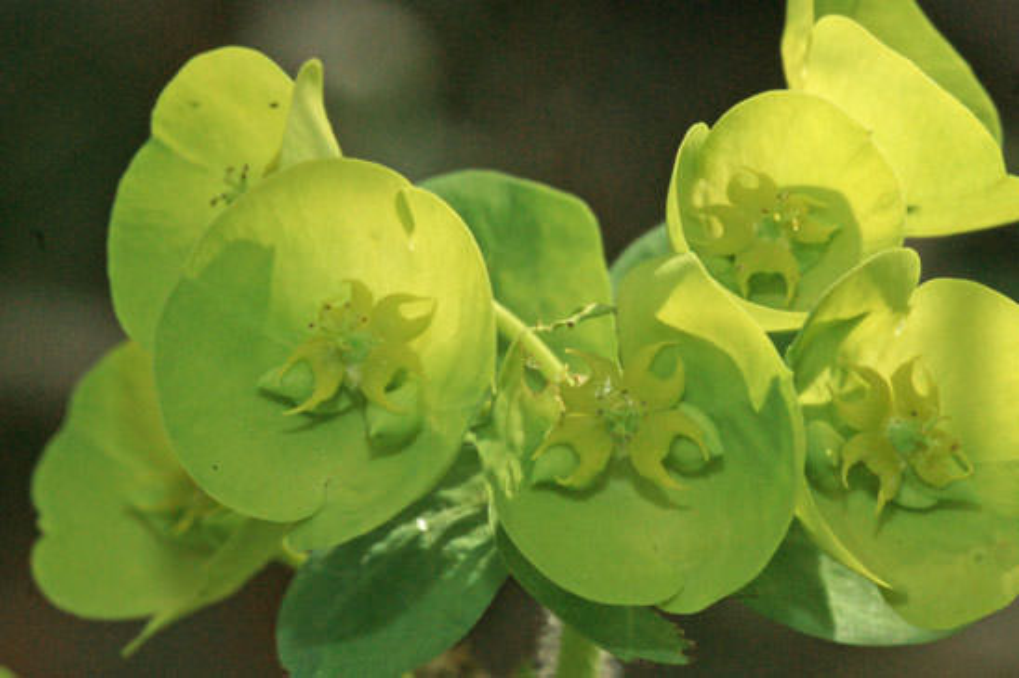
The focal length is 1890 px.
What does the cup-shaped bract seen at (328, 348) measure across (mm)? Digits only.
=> 20
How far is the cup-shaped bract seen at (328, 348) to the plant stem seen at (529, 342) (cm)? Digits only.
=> 1.1
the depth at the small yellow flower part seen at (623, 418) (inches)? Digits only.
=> 4.0
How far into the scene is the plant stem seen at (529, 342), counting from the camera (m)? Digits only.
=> 0.101
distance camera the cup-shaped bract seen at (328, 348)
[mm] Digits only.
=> 103
